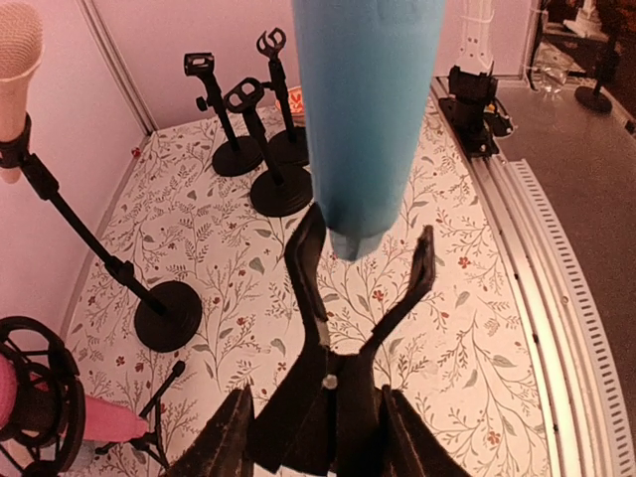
Tell me the distance between the camera and point (244, 36). (in centimeters) Digits only.
67.1
Relative to the camera, is point (168, 75) farther off than point (173, 227)?
Yes.
How far from the camera would you say point (52, 294) is in centimeters? Digits only.
48.2
Between point (346, 285) and point (281, 177), which is further from where the shot was taken?
point (281, 177)
